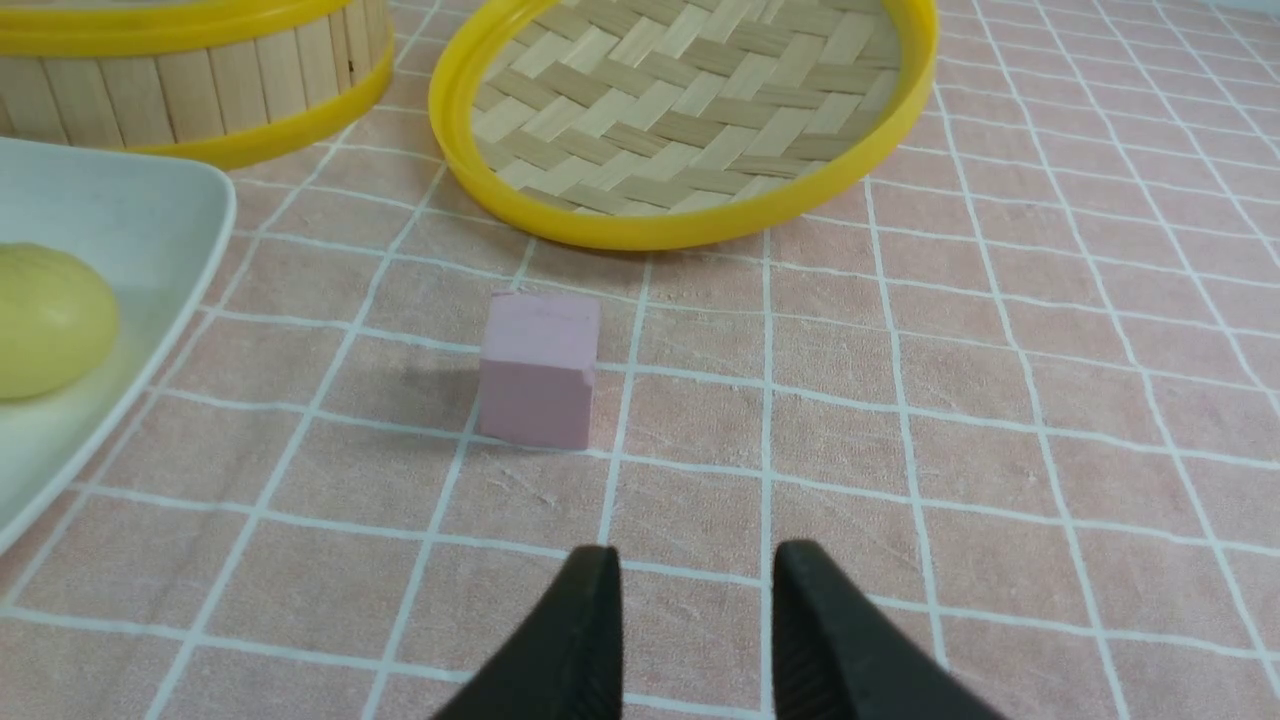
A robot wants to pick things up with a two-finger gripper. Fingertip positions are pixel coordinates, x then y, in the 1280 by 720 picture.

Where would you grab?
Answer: [[455, 381], [625, 400]]

